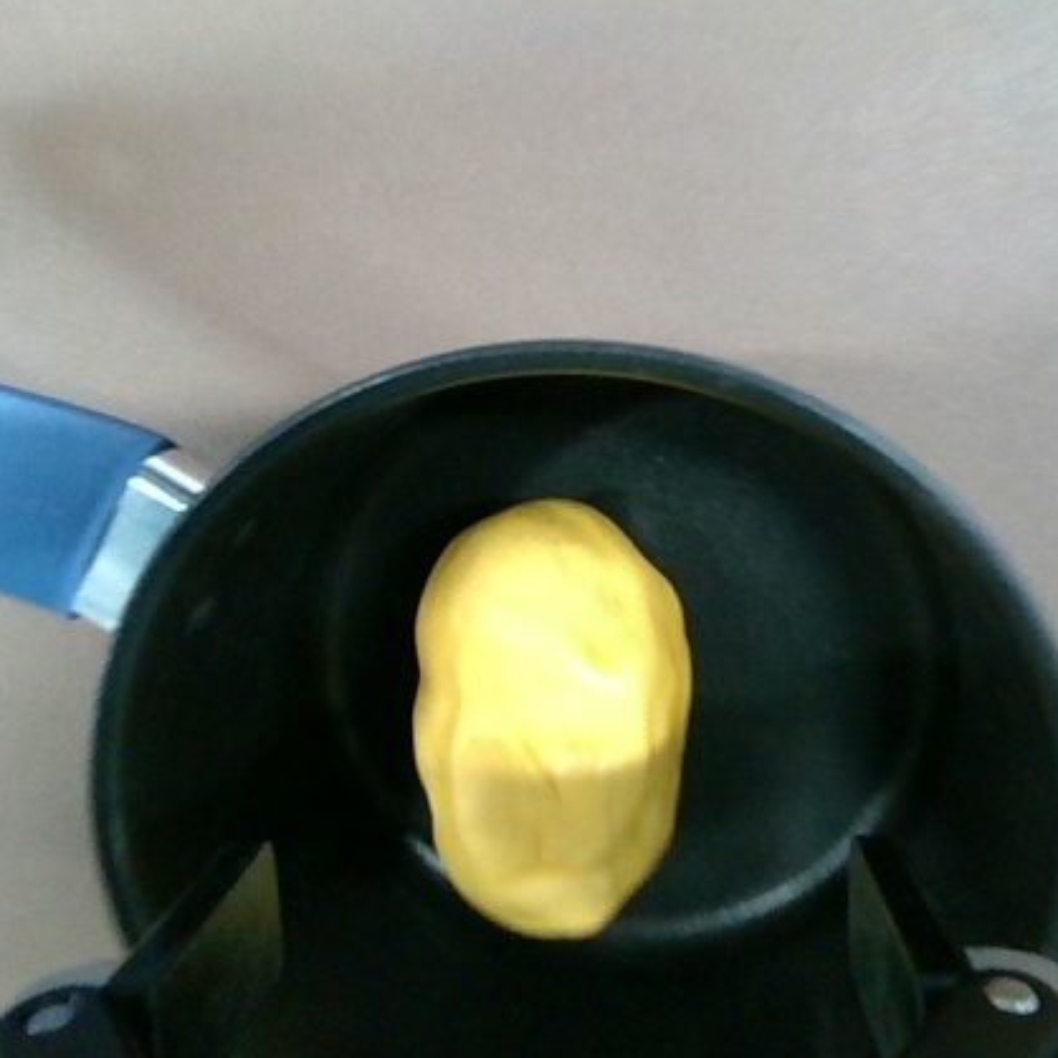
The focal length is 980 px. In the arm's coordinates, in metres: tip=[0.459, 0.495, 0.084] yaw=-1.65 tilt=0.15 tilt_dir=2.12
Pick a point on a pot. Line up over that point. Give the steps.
Pot: pixel (884, 692)
Spot straight below the gripper: (583, 796)
Offset right in the image ≈ 0.063 m
Offset up in the image ≈ -0.001 m
Image right, in the arm's axes = (cos(yaw), sin(yaw)) = (cos(-1.65), sin(-1.65)) = (-0.079, -0.997)
Image up, in the arm's axes = (-sin(yaw), cos(yaw)) = (0.997, -0.079)
Move = offset right × image right + offset up × image up = 0.063 × (-0.079, -0.997) + (-0.001) × (0.997, -0.079) = (-0.006, -0.063) m
Goal = tip + move = (0.459, 0.495) + (-0.006, -0.063) = (0.453, 0.432) m
Distance to move = √((-0.006)² + (-0.063)²) = 0.063 m
Lined up already (within 0.02 m)? 0.063 ≥ 0.02, so no
